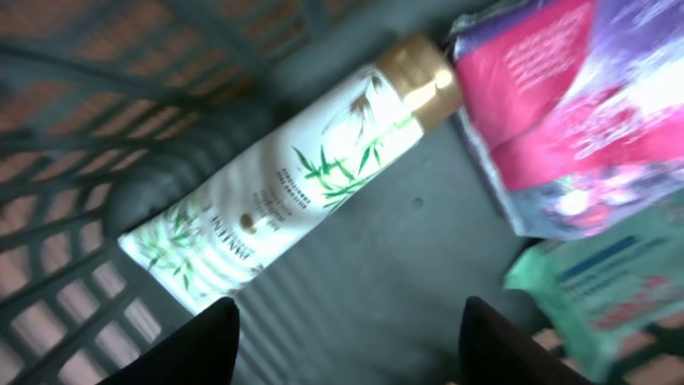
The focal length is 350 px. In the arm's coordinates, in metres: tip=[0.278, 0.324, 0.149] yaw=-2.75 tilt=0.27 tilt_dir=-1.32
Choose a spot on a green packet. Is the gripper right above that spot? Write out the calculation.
Green packet: at (602, 281)
Spot straight below the gripper: (333, 207)
Error right in the picture ≈ 0.153 m
Error up in the picture ≈ -0.033 m
Picture right, in the arm's axes = (cos(yaw), sin(yaw)) = (cos(-2.75), sin(-2.75)) = (-0.924, -0.382)
Picture up, in the arm's axes = (-sin(yaw), cos(yaw)) = (0.382, -0.924)
Move = error right * picture right + error up * picture up = 0.153 * (-0.924, -0.382) + (-0.033) * (0.382, -0.924) = (-0.154, -0.028) m
Goal = tip + move = (0.278, 0.324) + (-0.154, -0.028) = (0.124, 0.296) m
Length of the move = sqrt((-0.154)^2 + (-0.028)^2) = 0.157 m
Lined up (within 0.02 m)? 0.157 >= 0.02, so no
